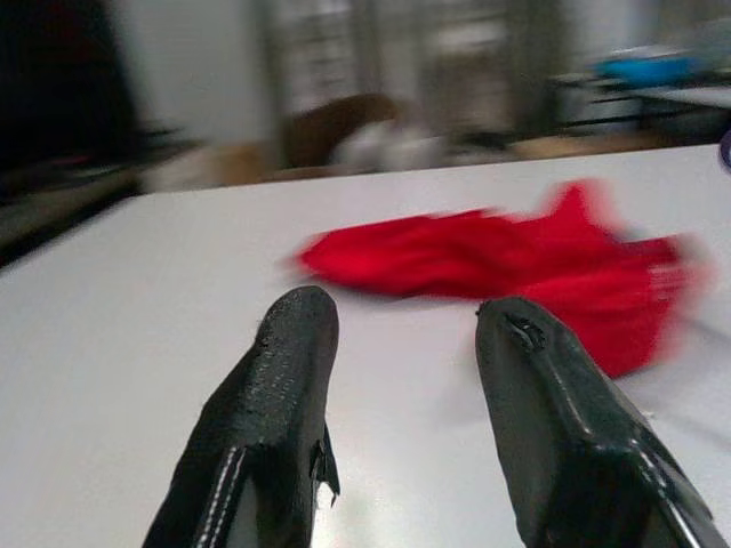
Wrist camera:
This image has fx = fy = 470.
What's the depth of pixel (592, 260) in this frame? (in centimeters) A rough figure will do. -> 31 centimeters
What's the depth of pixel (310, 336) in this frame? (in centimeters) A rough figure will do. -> 8 centimeters
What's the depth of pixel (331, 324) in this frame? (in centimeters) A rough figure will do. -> 9 centimeters
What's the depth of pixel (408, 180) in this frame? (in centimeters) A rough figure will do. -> 83 centimeters
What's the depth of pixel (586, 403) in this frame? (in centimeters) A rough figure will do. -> 6 centimeters
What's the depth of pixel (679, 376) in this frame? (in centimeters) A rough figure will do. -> 25 centimeters
